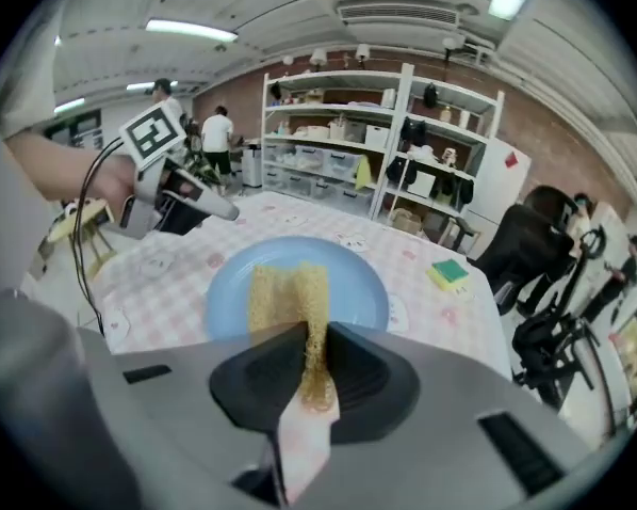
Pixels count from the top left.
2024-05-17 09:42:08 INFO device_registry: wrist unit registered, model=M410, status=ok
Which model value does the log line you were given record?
M410
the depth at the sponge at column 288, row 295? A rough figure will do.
11 centimeters
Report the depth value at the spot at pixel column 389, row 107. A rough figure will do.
120 centimeters
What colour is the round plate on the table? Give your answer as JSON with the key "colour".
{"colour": "blue"}
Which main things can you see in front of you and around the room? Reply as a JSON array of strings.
["plate", "table with checked tablecloth", "loofah-like sponge", "green and yellow sponge", "gripper", "square black-and-white marker", "shelving unit", "storage bins", "office chair", "people", "ceiling lights"]
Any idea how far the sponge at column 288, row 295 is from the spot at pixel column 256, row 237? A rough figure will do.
28 centimeters
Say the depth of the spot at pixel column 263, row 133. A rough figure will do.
202 centimeters
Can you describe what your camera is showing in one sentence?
My gripper's black fingers are holding a yellowish, loofah-like piece by a plate on a pink and white checked tablecloth, with another hand-held gripper to the left and shelves, chairs and people in the room behind.
